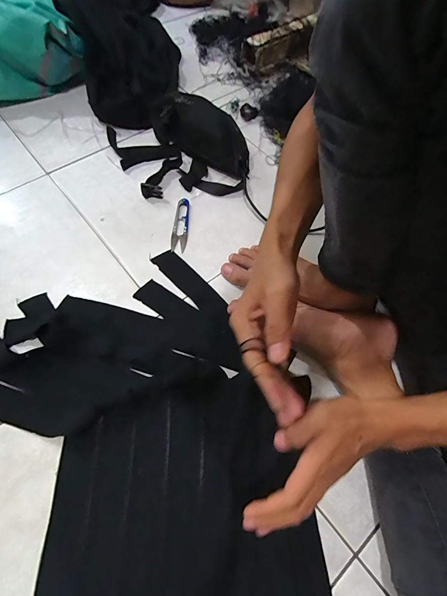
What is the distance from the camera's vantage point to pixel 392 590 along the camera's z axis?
1.130 feet

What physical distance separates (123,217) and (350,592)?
24.77 inches

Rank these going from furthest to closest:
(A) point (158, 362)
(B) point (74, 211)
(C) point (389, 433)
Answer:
(B) point (74, 211) → (A) point (158, 362) → (C) point (389, 433)

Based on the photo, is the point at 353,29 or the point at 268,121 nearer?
the point at 353,29

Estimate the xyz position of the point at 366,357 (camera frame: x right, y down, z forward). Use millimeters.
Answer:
(192, 80, 414)

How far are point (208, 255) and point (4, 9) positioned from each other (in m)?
0.59

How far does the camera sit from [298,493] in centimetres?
28.8

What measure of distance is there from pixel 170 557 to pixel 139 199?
55.3cm

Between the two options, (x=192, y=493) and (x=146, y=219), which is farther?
(x=146, y=219)

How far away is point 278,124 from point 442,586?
783 mm

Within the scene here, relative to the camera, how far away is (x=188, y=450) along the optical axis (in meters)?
0.39

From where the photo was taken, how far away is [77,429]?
15.96 inches

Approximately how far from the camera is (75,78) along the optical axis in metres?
0.73

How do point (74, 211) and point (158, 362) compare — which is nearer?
point (158, 362)

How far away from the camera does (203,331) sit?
48.6cm

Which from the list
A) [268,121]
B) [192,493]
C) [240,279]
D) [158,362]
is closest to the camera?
[192,493]

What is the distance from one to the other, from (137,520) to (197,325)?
0.852ft

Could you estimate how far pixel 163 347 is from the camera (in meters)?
0.47

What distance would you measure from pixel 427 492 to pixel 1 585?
0.47 meters

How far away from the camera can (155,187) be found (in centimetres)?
59.2

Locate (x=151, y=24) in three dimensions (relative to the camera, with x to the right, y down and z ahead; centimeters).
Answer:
(-18.4, -70.1, 79.2)

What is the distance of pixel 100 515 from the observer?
0.37 metres

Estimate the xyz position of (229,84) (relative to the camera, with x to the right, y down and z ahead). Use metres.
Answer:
(0.016, -0.546, 0.791)
